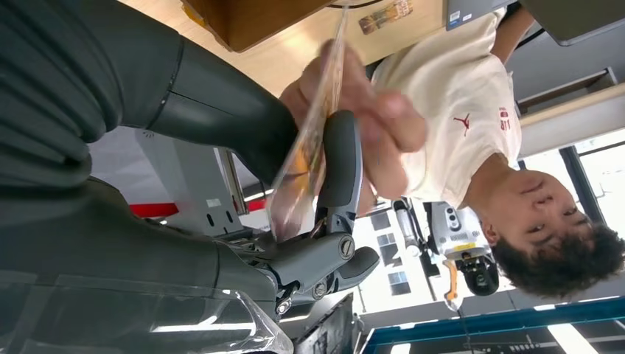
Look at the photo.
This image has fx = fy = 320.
more distant of the spot at <317, 35> / the spot at <245, 30>: the spot at <317, 35>
more distant of the spot at <413, 209> / the spot at <320, 35>: the spot at <413, 209>
more distant of the spot at <232, 30> / the spot at <431, 242>: the spot at <431, 242>
real distance the spot at <232, 30> to the spot at <413, 209>: 2.02 m
Euclidean the spot at <320, 35>–the spot at <431, 242>: 1.67 m
distance between the spot at <245, 30> and the spot at <317, 35>: 0.31 m
